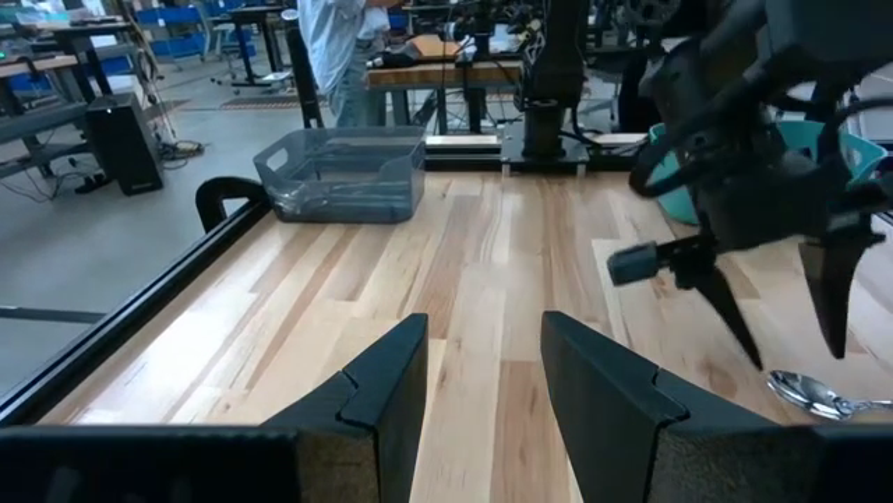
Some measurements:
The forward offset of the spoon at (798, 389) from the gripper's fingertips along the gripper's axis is 14.9 cm.
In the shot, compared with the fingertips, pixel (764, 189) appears higher.
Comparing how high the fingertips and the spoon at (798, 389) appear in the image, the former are higher.
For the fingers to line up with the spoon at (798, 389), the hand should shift 21.7 cm right.
